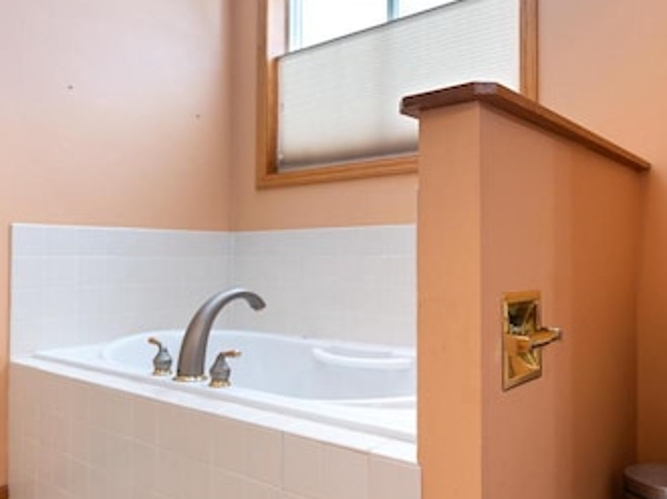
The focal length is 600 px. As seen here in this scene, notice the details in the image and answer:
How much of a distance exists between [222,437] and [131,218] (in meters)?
1.43

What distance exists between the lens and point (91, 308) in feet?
7.74

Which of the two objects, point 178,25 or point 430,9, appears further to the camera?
point 178,25

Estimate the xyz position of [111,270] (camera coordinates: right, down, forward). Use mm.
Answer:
(-859, 93, 2435)

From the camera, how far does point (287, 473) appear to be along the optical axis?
1178 mm

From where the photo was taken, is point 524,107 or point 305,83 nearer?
point 524,107

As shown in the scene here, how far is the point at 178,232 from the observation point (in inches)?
105

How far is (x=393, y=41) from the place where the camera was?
2359 millimetres

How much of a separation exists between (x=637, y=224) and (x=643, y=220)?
0.09 feet

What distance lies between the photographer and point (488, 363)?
3.05ft

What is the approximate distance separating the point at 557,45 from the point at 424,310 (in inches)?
50.1

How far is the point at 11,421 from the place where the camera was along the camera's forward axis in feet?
6.89

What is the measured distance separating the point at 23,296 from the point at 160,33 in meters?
1.22

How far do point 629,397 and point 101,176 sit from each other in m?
2.03

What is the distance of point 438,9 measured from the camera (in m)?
2.22

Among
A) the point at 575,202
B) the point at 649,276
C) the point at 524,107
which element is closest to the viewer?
the point at 524,107

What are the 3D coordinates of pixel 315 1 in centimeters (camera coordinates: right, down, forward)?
(-7, -109, 278)

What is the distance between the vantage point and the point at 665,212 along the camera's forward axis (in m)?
1.61

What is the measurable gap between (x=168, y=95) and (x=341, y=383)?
56.6 inches

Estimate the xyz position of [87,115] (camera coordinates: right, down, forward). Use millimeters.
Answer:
(-916, -494, 2407)

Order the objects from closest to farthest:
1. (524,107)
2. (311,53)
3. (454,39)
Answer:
(524,107) < (454,39) < (311,53)

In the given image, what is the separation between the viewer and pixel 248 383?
8.04 ft
